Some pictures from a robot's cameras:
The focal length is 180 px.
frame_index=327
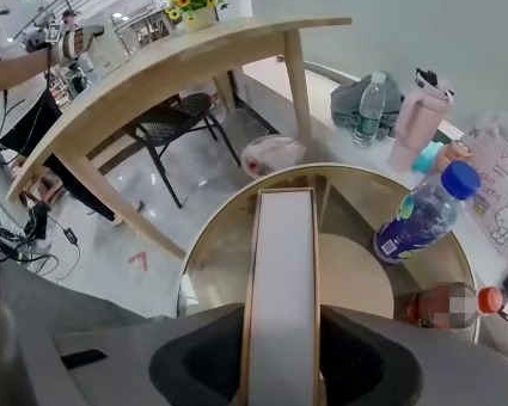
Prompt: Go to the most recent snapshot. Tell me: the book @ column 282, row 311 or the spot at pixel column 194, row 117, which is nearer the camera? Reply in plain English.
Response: The book @ column 282, row 311 is closer to the camera.

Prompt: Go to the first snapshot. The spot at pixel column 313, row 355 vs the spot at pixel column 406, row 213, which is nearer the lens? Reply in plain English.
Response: the spot at pixel column 313, row 355

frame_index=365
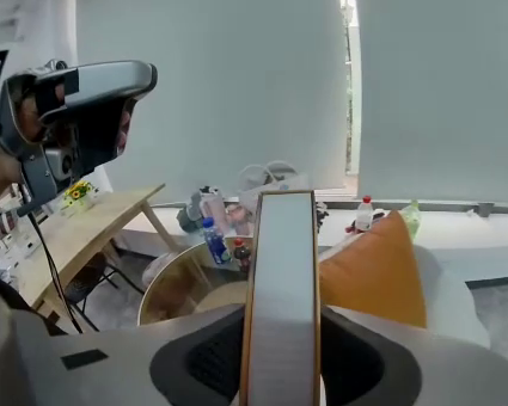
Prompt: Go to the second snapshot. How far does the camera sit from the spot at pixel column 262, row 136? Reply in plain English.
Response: It's roughly 833 mm from the lens.

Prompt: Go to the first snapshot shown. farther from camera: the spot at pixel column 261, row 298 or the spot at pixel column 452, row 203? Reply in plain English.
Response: My answer is the spot at pixel column 452, row 203.

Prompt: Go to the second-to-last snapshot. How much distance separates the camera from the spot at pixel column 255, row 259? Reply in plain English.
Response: That's 97 mm.

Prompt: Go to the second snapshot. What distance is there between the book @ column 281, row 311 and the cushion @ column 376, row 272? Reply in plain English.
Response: Best guess: 356 mm.

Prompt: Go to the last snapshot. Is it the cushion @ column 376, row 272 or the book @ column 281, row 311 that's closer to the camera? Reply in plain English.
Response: The nearer one is the book.

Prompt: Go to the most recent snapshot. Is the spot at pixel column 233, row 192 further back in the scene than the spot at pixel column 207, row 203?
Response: Yep.

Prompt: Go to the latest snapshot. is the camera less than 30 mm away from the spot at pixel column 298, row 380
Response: Nope.

